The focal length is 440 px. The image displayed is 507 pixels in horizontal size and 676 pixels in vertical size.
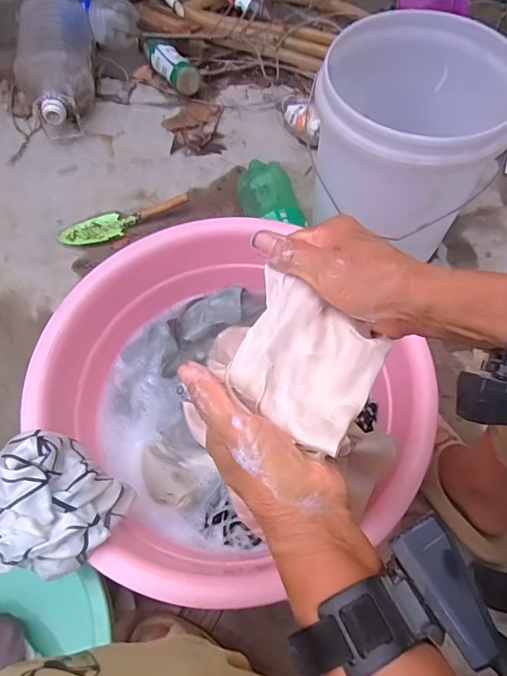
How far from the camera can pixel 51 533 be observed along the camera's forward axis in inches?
17.02

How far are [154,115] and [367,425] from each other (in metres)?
0.851

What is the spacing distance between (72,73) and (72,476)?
2.864 feet

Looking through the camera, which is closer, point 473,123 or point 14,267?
point 473,123

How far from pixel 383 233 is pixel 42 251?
645mm

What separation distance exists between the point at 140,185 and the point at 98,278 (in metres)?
0.408

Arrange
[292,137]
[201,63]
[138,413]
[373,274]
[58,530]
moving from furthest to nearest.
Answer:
[201,63] > [292,137] > [138,413] > [58,530] > [373,274]

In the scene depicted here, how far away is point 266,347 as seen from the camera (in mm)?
294

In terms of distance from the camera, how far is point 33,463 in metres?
0.441

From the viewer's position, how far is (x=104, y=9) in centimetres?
106.5

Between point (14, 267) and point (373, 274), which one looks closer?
point (373, 274)

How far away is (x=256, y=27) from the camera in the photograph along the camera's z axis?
1.114m

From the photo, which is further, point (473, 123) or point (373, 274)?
point (473, 123)

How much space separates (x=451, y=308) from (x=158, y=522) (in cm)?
45.2

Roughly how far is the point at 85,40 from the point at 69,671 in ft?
4.036

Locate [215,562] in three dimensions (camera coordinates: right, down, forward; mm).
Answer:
(-42, 251, 498)

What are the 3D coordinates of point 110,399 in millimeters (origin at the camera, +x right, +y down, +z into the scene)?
(-206, 89, 645)

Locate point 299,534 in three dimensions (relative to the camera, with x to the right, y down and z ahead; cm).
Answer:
(2.6, 11.0, 24.9)

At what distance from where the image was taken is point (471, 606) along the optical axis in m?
0.227

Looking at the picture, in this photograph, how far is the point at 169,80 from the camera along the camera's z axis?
3.376 feet

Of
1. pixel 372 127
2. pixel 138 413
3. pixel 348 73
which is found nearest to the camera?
pixel 372 127

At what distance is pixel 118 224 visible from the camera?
2.892 ft

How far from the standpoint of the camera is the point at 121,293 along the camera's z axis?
62.7cm
